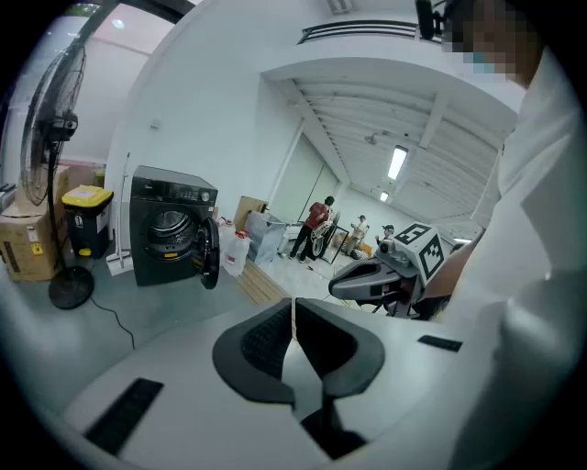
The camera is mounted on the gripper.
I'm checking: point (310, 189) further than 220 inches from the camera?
No.
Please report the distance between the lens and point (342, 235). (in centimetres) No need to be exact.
About 407 centimetres.
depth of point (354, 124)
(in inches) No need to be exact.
About 72 inches.
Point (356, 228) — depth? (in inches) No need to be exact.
About 178 inches.
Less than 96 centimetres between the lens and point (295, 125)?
No.
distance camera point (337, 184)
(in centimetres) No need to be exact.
About 489 centimetres.
